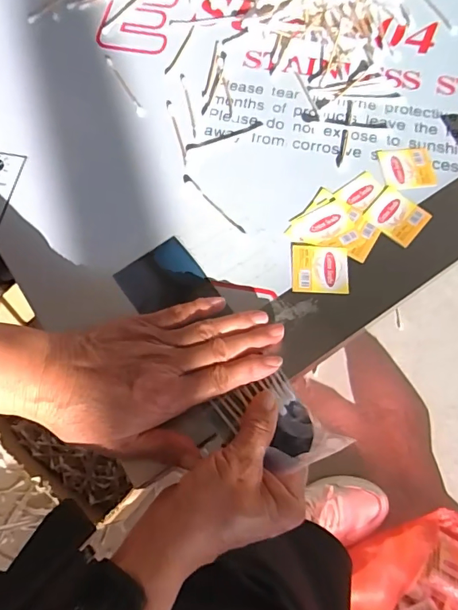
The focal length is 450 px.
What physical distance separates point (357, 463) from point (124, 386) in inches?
22.38

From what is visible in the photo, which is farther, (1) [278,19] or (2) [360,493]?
(2) [360,493]

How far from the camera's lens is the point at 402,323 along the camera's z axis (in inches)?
32.59

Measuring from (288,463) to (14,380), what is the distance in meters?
0.174

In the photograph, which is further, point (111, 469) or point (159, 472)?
point (111, 469)

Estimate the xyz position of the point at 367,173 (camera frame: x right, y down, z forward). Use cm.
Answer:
(11.9, -11.3, 38.5)

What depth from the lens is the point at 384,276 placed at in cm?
35.3

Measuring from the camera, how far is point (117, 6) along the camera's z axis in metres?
0.456

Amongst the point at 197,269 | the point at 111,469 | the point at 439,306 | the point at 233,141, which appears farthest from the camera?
the point at 439,306

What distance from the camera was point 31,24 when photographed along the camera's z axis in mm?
439

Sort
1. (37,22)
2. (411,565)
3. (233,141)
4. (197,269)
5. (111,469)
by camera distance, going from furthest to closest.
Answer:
(111,469), (411,565), (37,22), (233,141), (197,269)

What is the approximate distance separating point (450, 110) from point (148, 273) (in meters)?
0.311

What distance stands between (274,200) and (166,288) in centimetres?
11.7

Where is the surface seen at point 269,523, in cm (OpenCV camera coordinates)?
(2.4, 13.0, 26.6)

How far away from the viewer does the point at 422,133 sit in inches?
15.73

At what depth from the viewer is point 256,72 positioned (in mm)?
426

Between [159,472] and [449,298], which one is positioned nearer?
[159,472]

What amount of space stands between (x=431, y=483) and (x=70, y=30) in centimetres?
79.2

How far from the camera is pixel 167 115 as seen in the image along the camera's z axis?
1.336ft

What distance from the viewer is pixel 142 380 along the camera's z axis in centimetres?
28.5

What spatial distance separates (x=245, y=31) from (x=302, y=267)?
25.4 centimetres

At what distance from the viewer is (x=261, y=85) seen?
421 mm

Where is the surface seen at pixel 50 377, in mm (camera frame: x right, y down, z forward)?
(-110, 45, 276)
